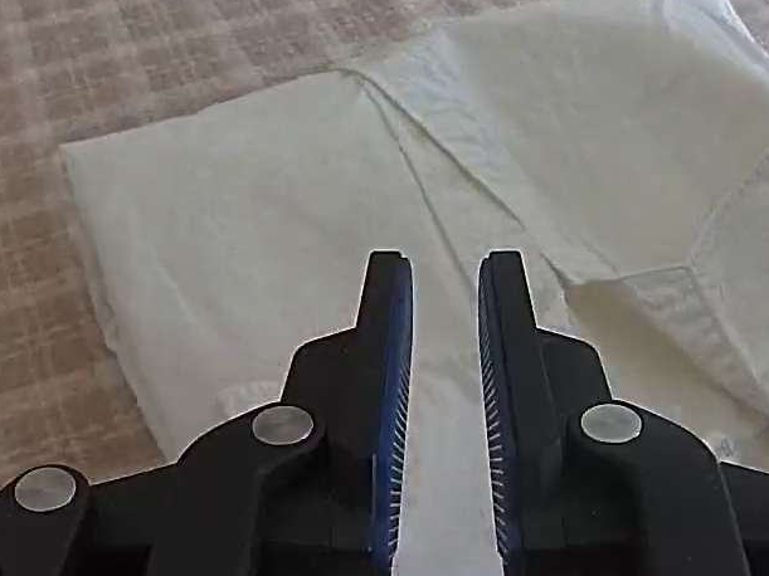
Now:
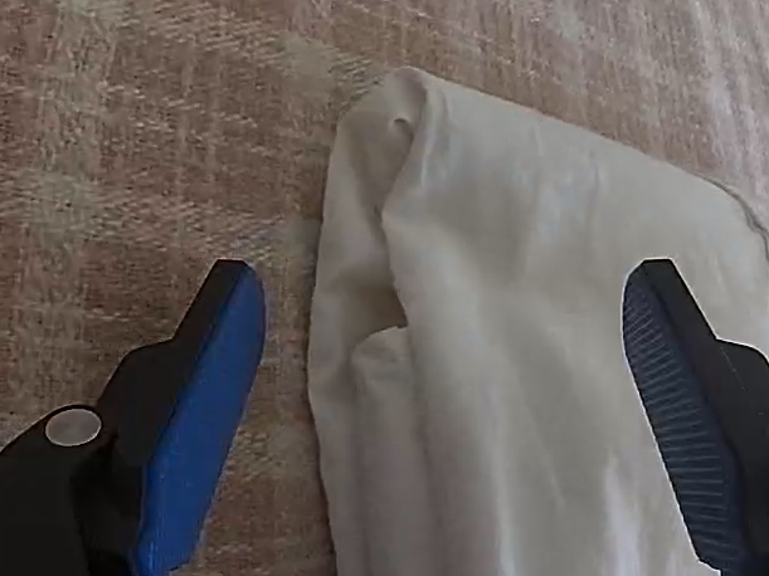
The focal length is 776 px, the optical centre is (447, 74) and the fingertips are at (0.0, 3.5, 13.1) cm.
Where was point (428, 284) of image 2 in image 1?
[108, 249]
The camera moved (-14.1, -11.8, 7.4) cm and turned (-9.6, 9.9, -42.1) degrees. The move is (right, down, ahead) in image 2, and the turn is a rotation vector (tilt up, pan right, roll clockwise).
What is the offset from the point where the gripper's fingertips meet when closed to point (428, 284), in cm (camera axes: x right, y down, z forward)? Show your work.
Match in image 1: (108, 249)
Lens distortion: significant, but it mostly cancels in the depth
With the camera's turn undone = (108, 249) rotated by (9.6, -9.9, 42.1) degrees = (-44, -212)
Parallax in y = -212 - 284 = -496 px
Pixels from centre = -212 - 74 = -286 px
Depth = (focal length * move down - pixels from centre * move ahead) / parallax = (776 * (-11.8) - (-286) * 7.4) / (-496) = (-9156.8 - (-2116.4)) / (-496) = -7040.4 / (-496) = 14.2 cm
Right of the camera ≈ -0.4 cm
Down from the camera ≈ 4.0 cm
From the fingertips = (right, down, depth) - fingertips = (-0.4, 4.0, 14.2) - (0.0, 3.5, 13.1) = (-0.4, 0.5, 1.1) cm
Would the fingertips close on that exact spot? maybe
